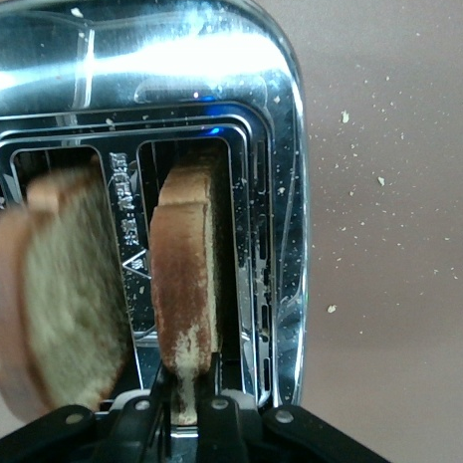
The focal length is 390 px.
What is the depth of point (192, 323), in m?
0.131
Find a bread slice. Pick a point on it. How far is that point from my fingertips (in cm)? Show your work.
Where the fingertips would meet: pixel (190, 374), depth ≈ 16.4 cm
Bread slice: pixel (192, 229), depth ≈ 12.5 cm
Forward = object depth − fingertip depth = 12.5 − 16.4 = -3.9 cm
Right of the fingertips ≈ 0.3 cm
Down from the fingertips ≈ -6.2 cm
Distance = √(forward² + right² + down²) = √((-3.9)² + 0.3² + (-6.2)²) = 7.3 cm
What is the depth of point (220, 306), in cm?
17.9
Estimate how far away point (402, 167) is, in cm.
33.5
